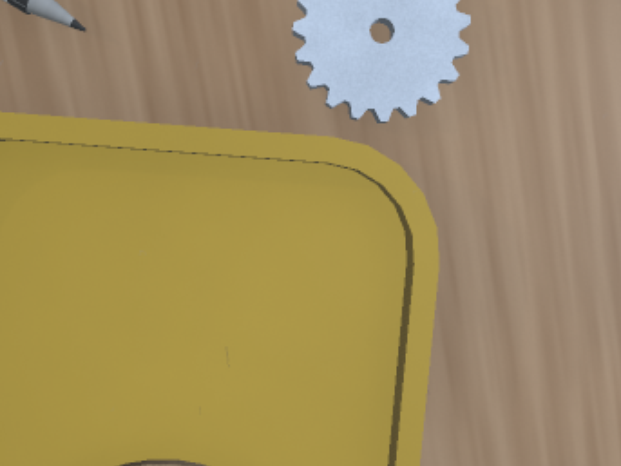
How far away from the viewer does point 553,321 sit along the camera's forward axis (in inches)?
9.03

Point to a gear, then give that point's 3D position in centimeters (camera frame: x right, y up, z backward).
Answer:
(393, 4), at (2.2, 6.0, -21.4)

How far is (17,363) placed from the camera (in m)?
0.220

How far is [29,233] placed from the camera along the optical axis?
21.8 centimetres

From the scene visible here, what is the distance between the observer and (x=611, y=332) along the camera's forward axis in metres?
0.230

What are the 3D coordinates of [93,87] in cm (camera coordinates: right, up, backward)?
(-6.0, 4.0, -21.9)

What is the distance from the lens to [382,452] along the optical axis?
227 mm

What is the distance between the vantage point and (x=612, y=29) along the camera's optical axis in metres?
0.225

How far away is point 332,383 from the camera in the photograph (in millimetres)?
224

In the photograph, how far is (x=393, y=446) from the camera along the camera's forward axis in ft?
0.720

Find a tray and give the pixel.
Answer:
[147,354]
